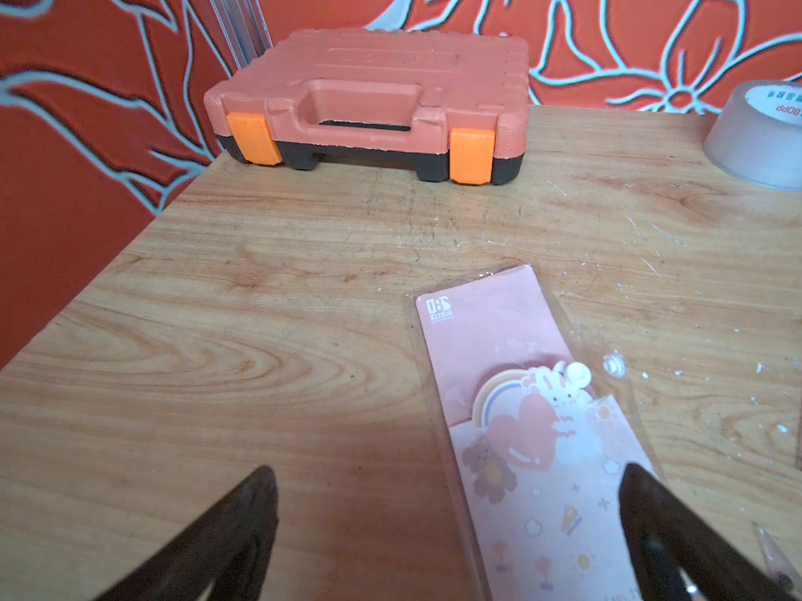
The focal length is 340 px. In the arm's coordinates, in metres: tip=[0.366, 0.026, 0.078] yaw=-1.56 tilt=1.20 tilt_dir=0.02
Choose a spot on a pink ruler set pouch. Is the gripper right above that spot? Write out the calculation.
Pink ruler set pouch: pixel (510, 374)
Where the gripper would land: (448, 526)
Gap right in the picture ≈ 0.033 m
Gap up in the picture ≈ 0.060 m
Picture right, in the arm's axes = (cos(yaw), sin(yaw)) = (cos(-1.56), sin(-1.56)) = (0.011, -1.000)
Picture up, in the arm's axes = (-sin(yaw), cos(yaw)) = (1.000, 0.011)
Move = gap right · picture right + gap up · picture up = 0.033 · (0.011, -1.000) + 0.060 · (1.000, 0.011) = (0.060, -0.032) m
Target = tip + move = (0.366, 0.026) + (0.060, -0.032) = (0.426, -0.006) m
Length of the move = √(0.060² + (-0.032)²) = 0.068 m
Lined up (within 0.02 m)? 0.068 ≥ 0.02, so no
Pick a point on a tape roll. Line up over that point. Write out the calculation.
Tape roll: pixel (786, 130)
Where the gripper would land: (448, 526)
Gap right in the picture ≈ 0.265 m
Gap up in the picture ≈ 0.234 m
Picture right, in the arm's axes = (cos(yaw), sin(yaw)) = (cos(-1.56), sin(-1.56)) = (0.011, -1.000)
Picture up, in the arm's axes = (-sin(yaw), cos(yaw)) = (1.000, 0.011)
Move = gap right · picture right + gap up · picture up = 0.265 · (0.011, -1.000) + 0.234 · (1.000, 0.011) = (0.237, -0.262) m
Target = tip + move = (0.366, 0.026) + (0.237, -0.262) = (0.603, -0.236) m
Length of the move = √(0.237² + (-0.262)²) = 0.353 m
Already lined up (within 0.02 m)? 0.353 ≥ 0.02, so no
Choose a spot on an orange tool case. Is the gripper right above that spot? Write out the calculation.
Orange tool case: pixel (370, 99)
Where the gripper would land: (448, 526)
Gap right in the picture ≈ -0.065 m
Gap up in the picture ≈ 0.285 m
Picture right, in the arm's axes = (cos(yaw), sin(yaw)) = (cos(-1.56), sin(-1.56)) = (0.011, -1.000)
Picture up, in the arm's axes = (-sin(yaw), cos(yaw)) = (1.000, 0.011)
Move = gap right · picture right + gap up · picture up = -0.065 · (0.011, -1.000) + 0.285 · (1.000, 0.011) = (0.284, 0.068) m
Target = tip + move = (0.366, 0.026) + (0.284, 0.068) = (0.650, 0.094) m
Length of the move = √(0.284² + 0.068²) = 0.292 m
Lined up (within 0.02 m)? 0.292 ≥ 0.02, so no
